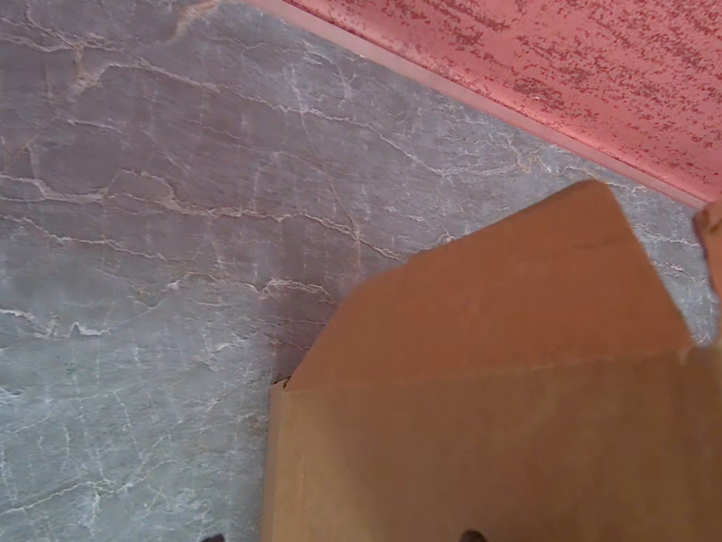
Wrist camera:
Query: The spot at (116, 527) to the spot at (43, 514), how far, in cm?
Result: around 3 cm
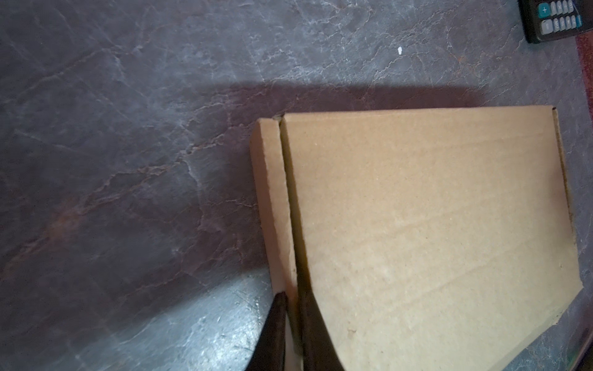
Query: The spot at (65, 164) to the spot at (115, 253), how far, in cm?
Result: around 5 cm
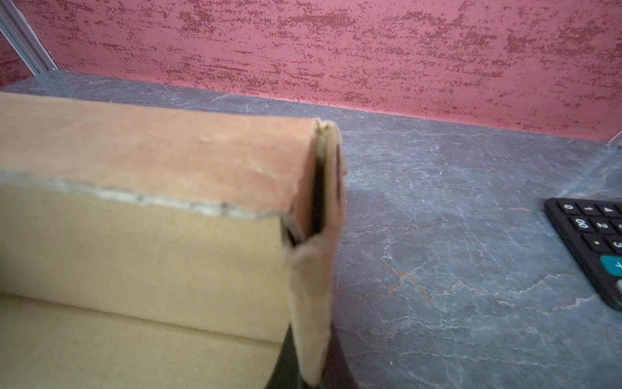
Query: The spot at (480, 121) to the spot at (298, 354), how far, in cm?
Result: around 50 cm
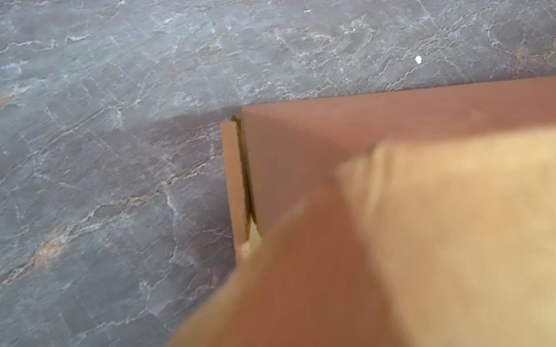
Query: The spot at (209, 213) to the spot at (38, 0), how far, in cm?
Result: around 21 cm
